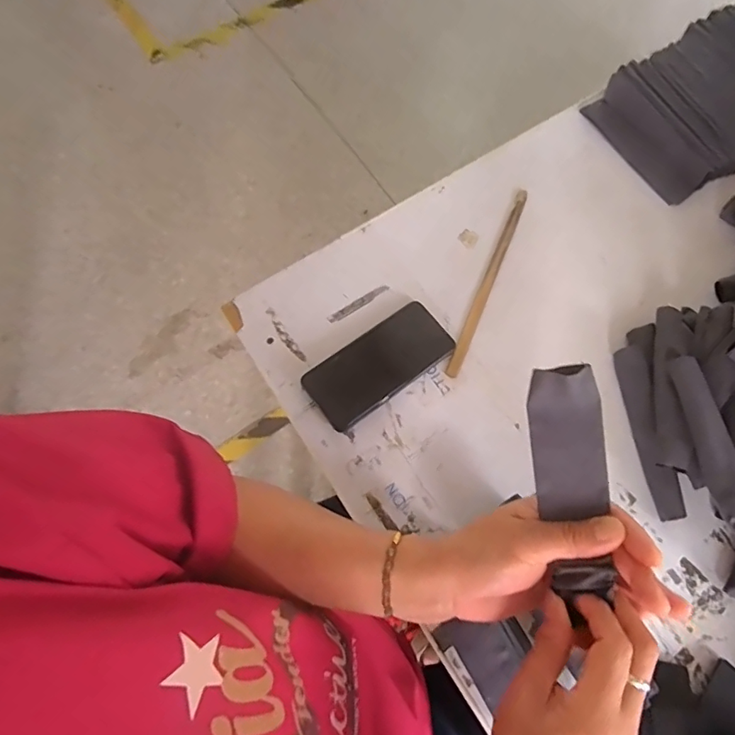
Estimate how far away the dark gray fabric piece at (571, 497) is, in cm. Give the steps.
Edge pixels: (556, 367), (584, 625)
Actual span ≈ 16.1 cm
Span in the image = √((584 − 556)² + (625 − 367)²) = 260 px
Focal length ≈ 500 px
Depth = focal length × actual span ÷ span in the image = 500 × 16.1 ÷ 260 = 31.0 cm
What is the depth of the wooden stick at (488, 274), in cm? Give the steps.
Edge pixels: (524, 190), (449, 378)
Actual span ≈ 24.5 cm
Span in the image = √((524 − 449)² + (378 − 190)²) = 202 px
Depth = focal length × actual span ÷ span in the image = 500 × 24.5 ÷ 202 = 60.6 cm
